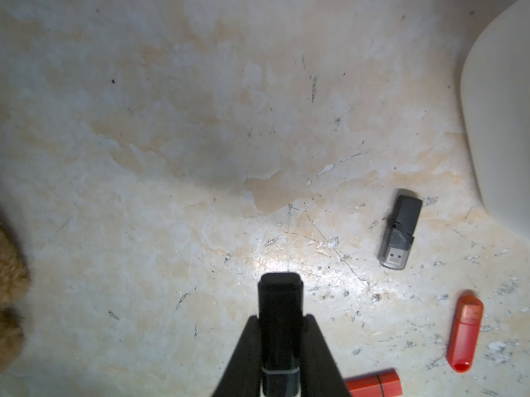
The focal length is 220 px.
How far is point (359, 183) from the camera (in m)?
0.169
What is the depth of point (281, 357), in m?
0.079
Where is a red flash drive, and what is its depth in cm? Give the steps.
Pixel: (465, 328)
Edge pixels: (457, 371), (472, 295)
Apparent size = √((472 - 457)² + (371 - 295)²) = 77 px
Actual size ≈ 6.5 cm
Distance = focal length · actual size / apparent size = 220 · 6.5 / 77 = 18.6 cm
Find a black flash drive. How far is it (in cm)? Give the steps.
Pixel: (399, 232)
Edge pixels: (389, 268), (411, 197)
Apparent size = √((411 - 389)² + (268 - 197)²) = 74 px
Actual size ≈ 5.3 cm
Distance = focal length · actual size / apparent size = 220 · 5.3 / 74 = 15.8 cm
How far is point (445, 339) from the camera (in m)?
0.190
